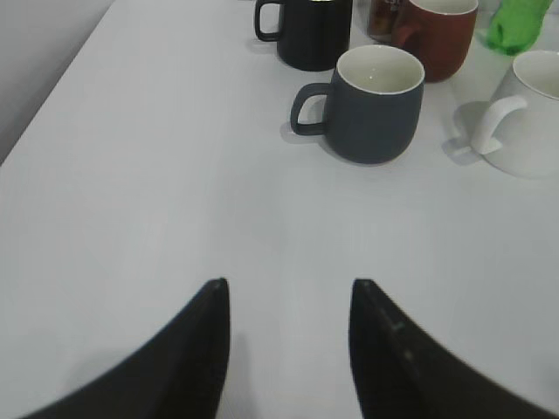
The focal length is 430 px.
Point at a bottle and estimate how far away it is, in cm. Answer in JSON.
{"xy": [515, 28], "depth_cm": 53.9}
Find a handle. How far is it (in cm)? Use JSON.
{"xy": [484, 143], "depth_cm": 39.4}
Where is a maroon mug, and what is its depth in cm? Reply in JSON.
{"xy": [433, 30], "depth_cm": 46.4}
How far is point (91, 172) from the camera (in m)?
0.401
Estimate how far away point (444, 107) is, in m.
0.481
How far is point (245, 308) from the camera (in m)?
0.312
